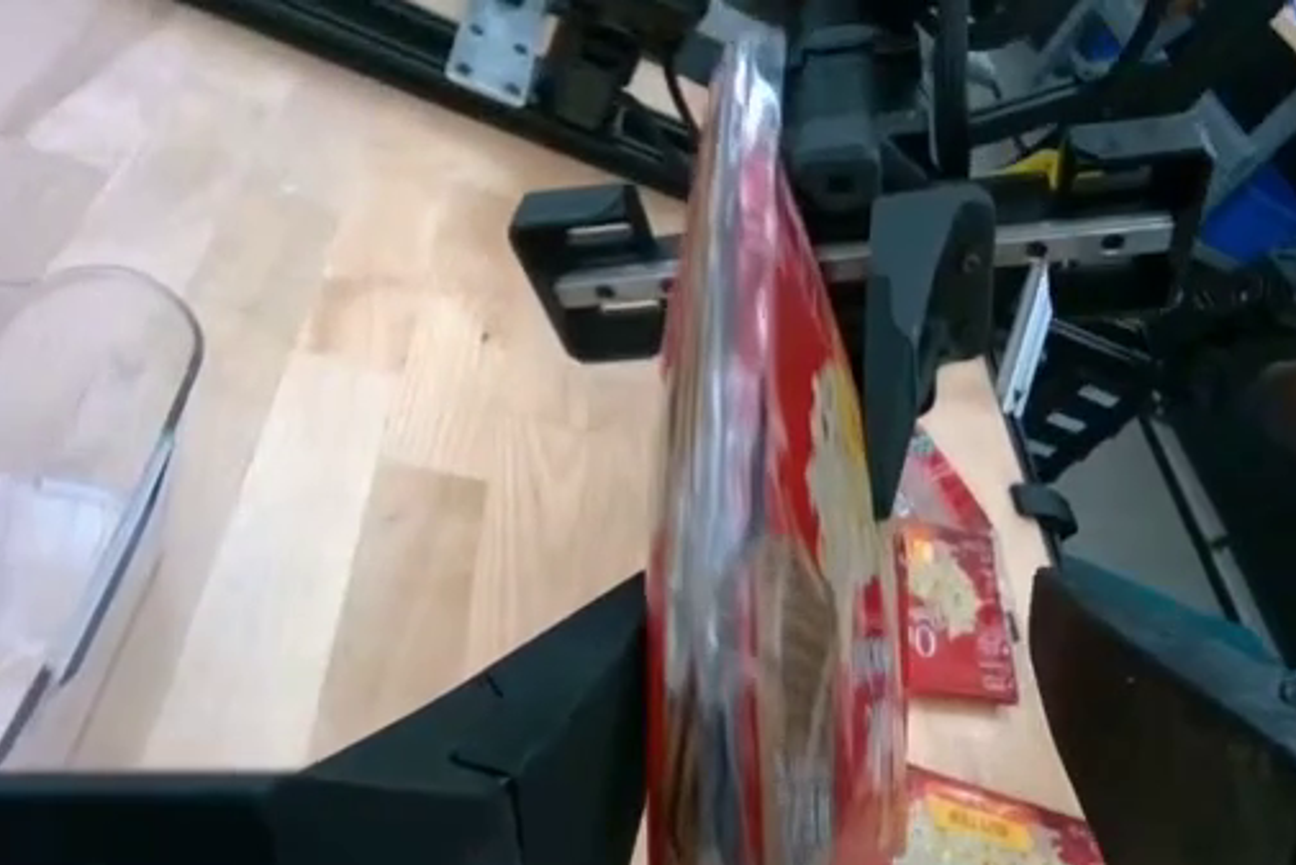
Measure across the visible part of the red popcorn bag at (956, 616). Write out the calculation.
True size ≈ 9.8 cm
Edges: (951, 529), (962, 696)
Size in pixels = √((962 - 951)² + (696 - 529)²) = 167 px
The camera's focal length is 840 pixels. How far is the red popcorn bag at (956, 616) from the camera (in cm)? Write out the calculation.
Distance = focal length · true size / size in pixels = 840 · 9.8 / 167 = 49.3 cm
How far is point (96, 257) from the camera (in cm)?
35.4
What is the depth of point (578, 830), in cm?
7.3
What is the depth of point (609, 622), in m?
0.088
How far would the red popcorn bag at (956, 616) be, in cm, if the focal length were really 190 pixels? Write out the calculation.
Distance = focal length · true size / size in pixels = 190 · 9.8 / 167 = 11.1 cm
